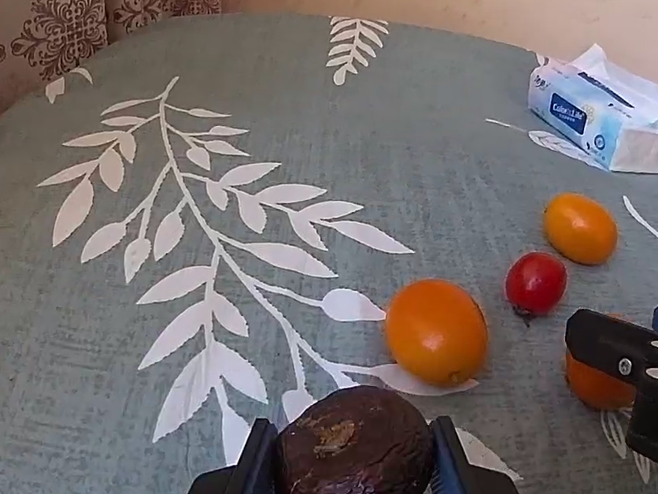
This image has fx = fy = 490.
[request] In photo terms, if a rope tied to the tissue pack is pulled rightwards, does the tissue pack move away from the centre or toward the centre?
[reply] away from the centre
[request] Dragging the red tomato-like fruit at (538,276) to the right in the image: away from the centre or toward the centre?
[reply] away from the centre
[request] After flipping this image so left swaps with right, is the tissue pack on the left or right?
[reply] left
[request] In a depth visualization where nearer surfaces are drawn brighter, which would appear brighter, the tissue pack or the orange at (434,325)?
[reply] the orange
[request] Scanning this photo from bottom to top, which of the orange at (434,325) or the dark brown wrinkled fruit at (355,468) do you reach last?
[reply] the orange
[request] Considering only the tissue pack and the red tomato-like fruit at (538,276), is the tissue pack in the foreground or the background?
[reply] the background
